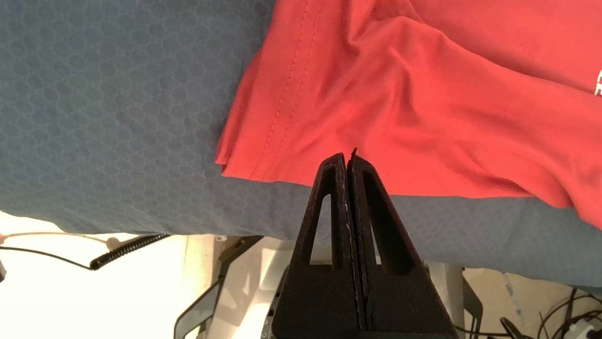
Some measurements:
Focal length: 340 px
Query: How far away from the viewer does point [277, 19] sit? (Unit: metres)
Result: roughly 0.166 m
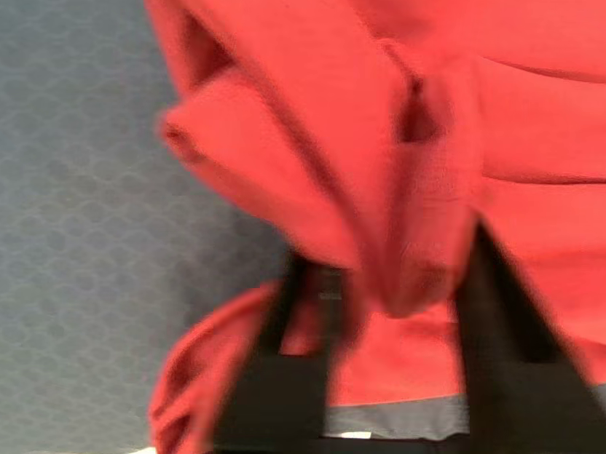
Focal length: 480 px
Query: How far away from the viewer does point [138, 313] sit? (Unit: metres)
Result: roughly 0.164 m
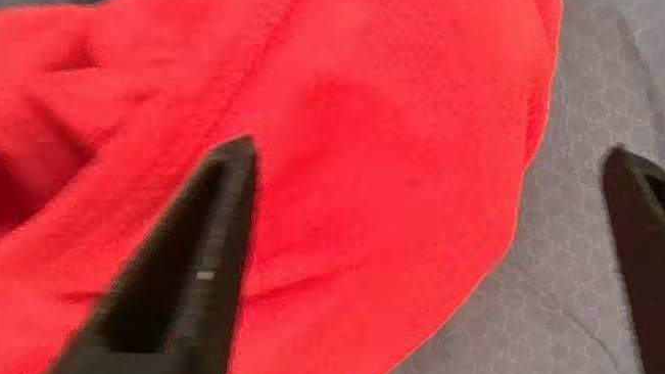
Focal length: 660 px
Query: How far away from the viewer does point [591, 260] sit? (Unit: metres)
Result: roughly 0.219 m
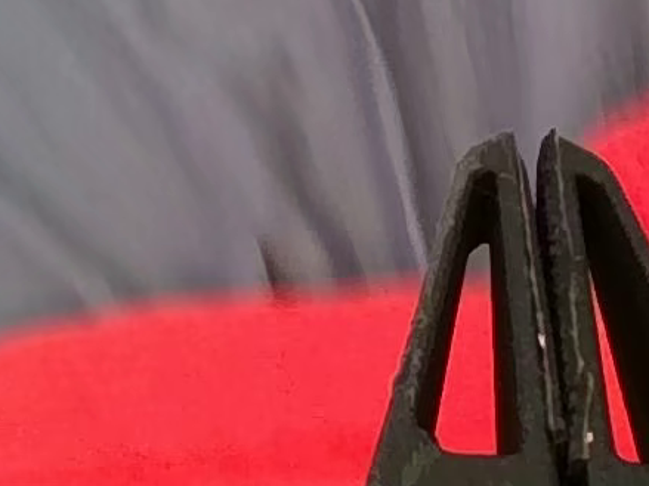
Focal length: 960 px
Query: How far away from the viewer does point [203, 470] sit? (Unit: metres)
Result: roughly 0.320 m
